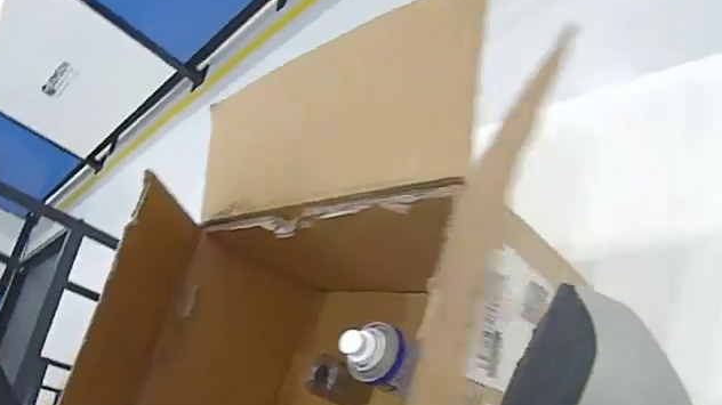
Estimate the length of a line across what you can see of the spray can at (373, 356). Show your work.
Actual size: about 4.9 cm
Edge pixels: (368, 383), (381, 323)
Size in the image = sqrt((381 - 368)^2 + (383 - 323)^2) = 61 px
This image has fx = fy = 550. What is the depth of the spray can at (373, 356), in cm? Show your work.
Distance = focal length * actual size / size in the image = 550 * 4.9 / 61 = 44.2 cm
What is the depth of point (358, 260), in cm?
47.3
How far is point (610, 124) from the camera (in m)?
0.416
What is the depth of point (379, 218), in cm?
38.1
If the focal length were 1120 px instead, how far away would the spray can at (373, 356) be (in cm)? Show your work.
Distance = focal length * actual size / size in the image = 1120 * 4.9 / 61 = 90.0 cm
